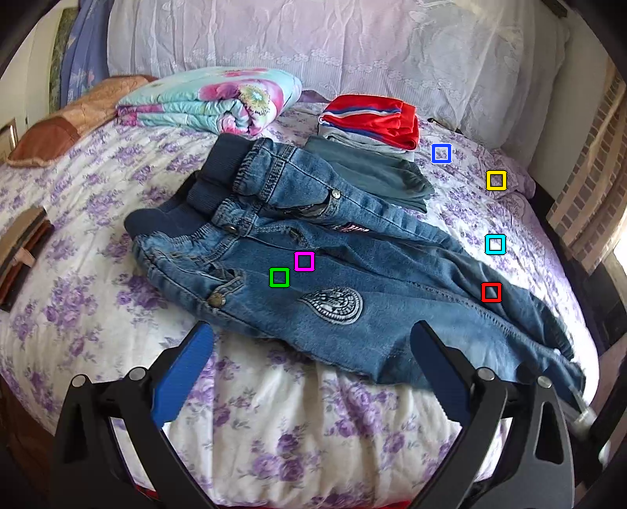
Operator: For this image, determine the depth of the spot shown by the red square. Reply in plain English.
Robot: The camera is 261 millimetres from the spot shown by the red square.
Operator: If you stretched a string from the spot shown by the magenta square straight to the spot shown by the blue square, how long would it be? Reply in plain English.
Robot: Roughly 686 millimetres in a straight line.
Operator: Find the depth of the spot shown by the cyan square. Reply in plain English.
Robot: Somewhere near 433 millimetres.
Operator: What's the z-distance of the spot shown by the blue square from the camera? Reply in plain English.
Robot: 658 millimetres or so.
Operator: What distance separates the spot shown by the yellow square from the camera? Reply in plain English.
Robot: Looks like 671 millimetres.
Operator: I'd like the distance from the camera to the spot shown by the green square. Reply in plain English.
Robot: The depth is 242 millimetres.
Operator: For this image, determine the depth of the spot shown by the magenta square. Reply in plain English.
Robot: It's roughly 258 millimetres from the lens.
